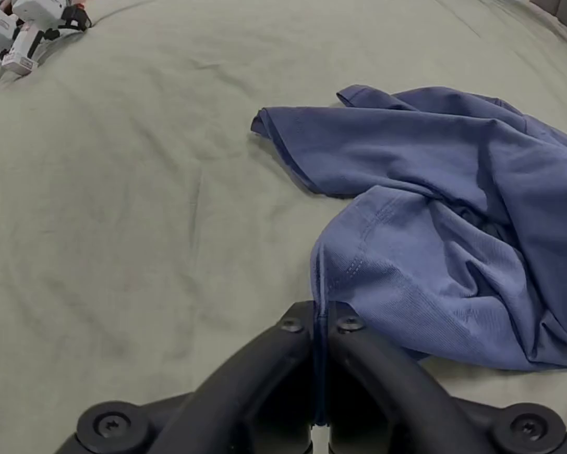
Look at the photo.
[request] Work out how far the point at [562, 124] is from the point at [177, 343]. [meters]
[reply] Close to 0.516m.
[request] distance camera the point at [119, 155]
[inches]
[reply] Roughly 10.4in from the viewpoint.
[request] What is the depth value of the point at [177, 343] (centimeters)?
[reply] 18.0cm.
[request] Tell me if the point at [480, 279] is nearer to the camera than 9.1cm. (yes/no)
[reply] no
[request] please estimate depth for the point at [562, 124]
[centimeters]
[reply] Roughly 27.2cm.
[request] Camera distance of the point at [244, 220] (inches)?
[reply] 8.8in, roughly.
